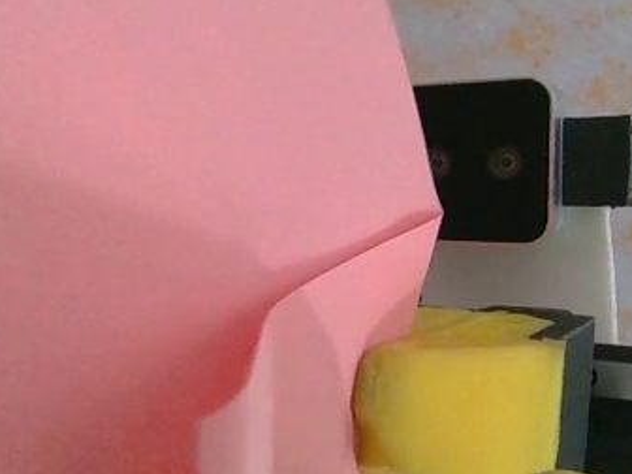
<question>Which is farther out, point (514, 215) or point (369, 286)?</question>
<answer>point (514, 215)</answer>
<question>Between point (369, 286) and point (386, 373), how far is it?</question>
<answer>1.3 centimetres</answer>
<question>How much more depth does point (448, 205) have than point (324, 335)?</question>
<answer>9.6 centimetres</answer>
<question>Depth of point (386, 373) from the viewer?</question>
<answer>10.8 centimetres</answer>
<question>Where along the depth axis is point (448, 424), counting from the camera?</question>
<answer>10.9 centimetres</answer>
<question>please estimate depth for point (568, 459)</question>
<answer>12.5 centimetres</answer>
